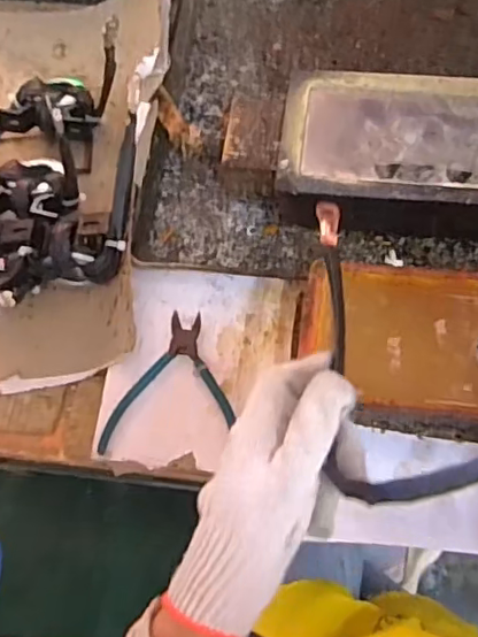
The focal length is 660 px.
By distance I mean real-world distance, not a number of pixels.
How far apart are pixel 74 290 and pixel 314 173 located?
288mm

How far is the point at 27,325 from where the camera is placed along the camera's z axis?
0.710 m

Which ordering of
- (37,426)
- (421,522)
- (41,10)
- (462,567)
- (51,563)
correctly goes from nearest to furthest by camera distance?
(421,522) → (37,426) → (41,10) → (462,567) → (51,563)

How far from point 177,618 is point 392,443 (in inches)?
11.82

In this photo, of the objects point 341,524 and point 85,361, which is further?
point 85,361

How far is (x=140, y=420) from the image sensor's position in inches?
24.61

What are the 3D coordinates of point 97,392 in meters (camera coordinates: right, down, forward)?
(-0.134, 0.070, 0.656)

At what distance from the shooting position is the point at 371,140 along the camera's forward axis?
23.70 inches

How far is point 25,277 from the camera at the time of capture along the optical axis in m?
0.689

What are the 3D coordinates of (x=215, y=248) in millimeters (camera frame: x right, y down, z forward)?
(-22, -72, 676)

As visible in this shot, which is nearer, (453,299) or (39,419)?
(453,299)

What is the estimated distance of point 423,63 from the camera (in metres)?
0.720

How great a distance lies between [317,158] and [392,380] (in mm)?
215

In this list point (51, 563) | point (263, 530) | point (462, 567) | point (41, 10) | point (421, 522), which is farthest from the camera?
point (51, 563)

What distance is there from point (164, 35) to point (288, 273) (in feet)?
0.961

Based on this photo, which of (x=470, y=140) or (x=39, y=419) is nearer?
(x=470, y=140)

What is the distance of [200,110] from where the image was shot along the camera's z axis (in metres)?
0.738

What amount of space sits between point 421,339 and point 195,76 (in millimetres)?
410

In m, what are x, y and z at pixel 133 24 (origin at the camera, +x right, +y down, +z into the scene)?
(-0.118, -0.337, 0.755)

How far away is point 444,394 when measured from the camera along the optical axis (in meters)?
0.573

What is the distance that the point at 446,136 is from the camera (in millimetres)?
591

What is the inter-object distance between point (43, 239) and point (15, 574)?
3.465ft

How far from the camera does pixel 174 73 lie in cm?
76.1
